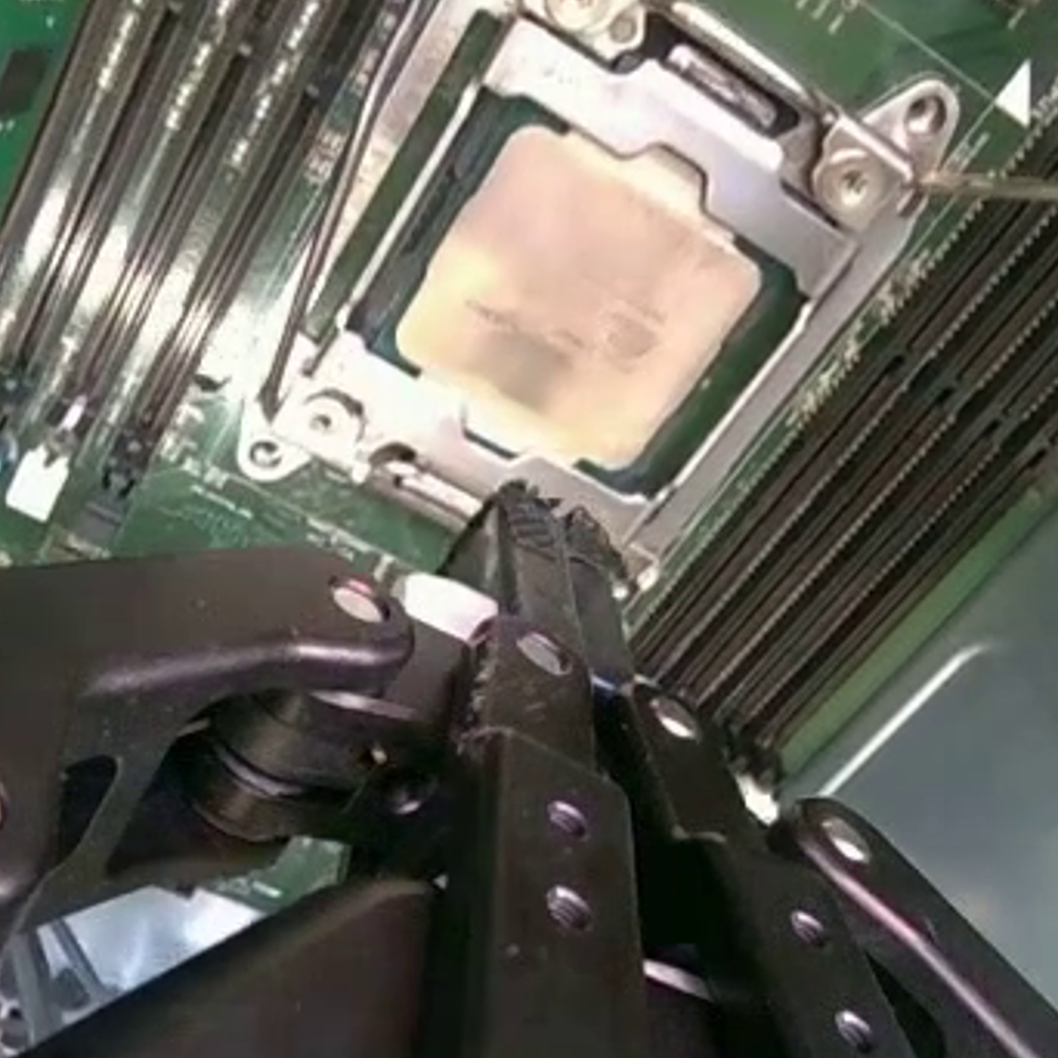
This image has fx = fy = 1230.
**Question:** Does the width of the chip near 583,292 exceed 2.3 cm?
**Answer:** Yes

